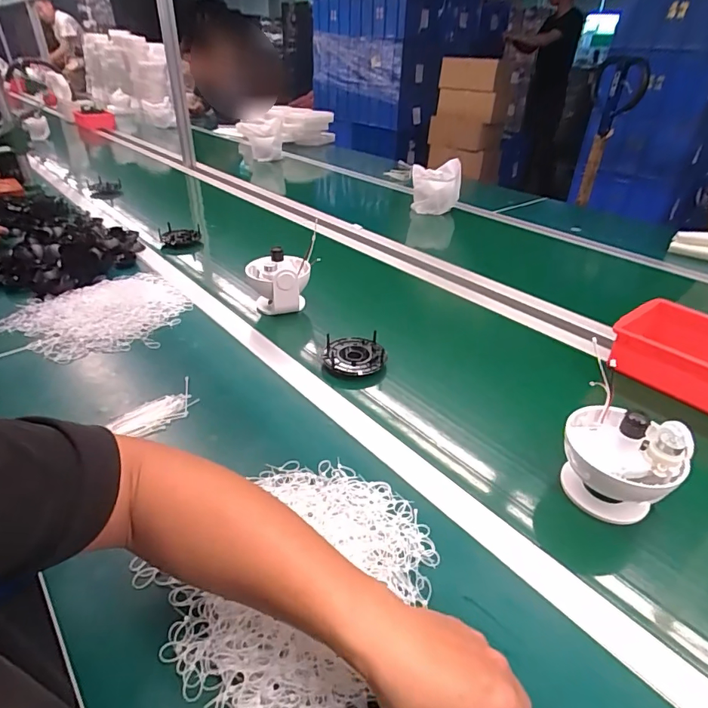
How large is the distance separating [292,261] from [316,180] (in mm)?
1674

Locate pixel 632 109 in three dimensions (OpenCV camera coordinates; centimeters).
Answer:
(124.8, -109.9, 205.6)

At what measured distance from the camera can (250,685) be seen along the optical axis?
0.34m

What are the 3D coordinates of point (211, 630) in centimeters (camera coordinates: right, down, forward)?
(-11.7, 22.7, 37.6)

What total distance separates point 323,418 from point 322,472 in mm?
83

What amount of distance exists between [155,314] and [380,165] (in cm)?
167.6

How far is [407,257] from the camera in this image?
1.10 meters

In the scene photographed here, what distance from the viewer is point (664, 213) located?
2341 millimetres

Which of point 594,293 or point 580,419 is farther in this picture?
point 594,293

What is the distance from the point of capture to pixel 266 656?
14.02 inches

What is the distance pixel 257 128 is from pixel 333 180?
0.46 m

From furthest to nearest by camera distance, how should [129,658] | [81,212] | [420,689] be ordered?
[81,212], [129,658], [420,689]

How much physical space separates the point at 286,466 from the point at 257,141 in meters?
1.84

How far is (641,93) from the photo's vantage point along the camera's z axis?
6.522 ft

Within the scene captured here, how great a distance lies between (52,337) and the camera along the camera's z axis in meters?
0.75

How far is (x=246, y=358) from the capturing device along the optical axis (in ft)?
2.39

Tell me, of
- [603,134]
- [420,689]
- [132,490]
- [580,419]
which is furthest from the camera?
[603,134]

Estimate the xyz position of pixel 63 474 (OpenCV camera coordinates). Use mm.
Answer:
(-185, 77, 292)

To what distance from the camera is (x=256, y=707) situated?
0.33m

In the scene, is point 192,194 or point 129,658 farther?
point 192,194

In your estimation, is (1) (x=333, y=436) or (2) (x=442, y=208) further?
(2) (x=442, y=208)

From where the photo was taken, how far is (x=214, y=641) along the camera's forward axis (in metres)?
0.37

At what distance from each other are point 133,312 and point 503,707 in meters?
0.77
